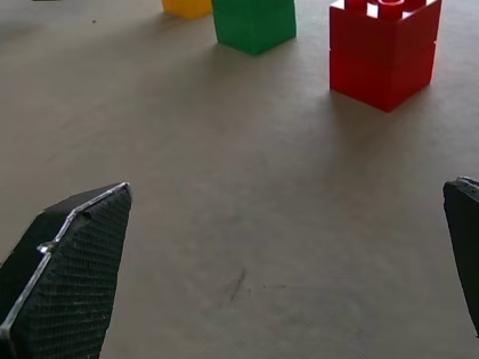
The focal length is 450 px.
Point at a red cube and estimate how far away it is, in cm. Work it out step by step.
Position in the image: (382, 43)
Edges: (329, 36), (434, 50)
Size in the image = sqrt((434 - 329)**2 + (50 - 36)**2) = 106 px
Real size ~ 4.3 cm
Distance from the camera = focal length * real size / size in the image = 450 * 4.3 / 106 = 18.3 cm
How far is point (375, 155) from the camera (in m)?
0.164
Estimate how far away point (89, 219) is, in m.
0.078
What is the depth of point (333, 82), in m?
0.196
